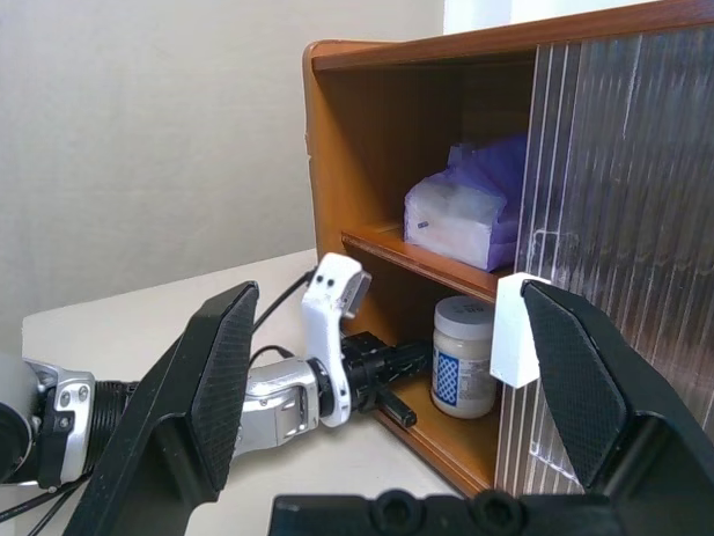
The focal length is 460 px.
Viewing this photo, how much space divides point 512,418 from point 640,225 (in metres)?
0.135

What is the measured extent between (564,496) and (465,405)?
0.307 metres

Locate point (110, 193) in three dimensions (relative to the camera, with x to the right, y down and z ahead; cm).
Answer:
(-45.5, -13.7, 83.3)

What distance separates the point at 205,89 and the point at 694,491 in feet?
3.102

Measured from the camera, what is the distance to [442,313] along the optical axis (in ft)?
1.126

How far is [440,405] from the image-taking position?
0.367m

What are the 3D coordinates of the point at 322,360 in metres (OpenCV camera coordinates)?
(-0.026, 0.069, 0.342)

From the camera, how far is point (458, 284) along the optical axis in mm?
277

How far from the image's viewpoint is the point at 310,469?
365 millimetres

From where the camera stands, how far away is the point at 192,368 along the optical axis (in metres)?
0.075

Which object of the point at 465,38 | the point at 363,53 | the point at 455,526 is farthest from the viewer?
the point at 363,53

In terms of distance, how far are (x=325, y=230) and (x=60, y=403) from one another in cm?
20.9

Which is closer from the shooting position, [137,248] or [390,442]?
[390,442]

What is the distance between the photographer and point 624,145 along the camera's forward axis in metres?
0.176

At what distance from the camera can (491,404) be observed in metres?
0.360

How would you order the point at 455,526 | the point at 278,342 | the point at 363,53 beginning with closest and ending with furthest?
the point at 455,526, the point at 363,53, the point at 278,342

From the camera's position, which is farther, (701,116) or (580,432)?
(701,116)

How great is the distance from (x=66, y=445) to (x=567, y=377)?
276 mm

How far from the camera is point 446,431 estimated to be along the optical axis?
13.79 inches

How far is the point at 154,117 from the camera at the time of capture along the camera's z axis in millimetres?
833

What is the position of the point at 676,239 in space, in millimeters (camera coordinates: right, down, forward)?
(120, -11, 170)

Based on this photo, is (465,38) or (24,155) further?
(24,155)

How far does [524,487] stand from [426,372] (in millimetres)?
166
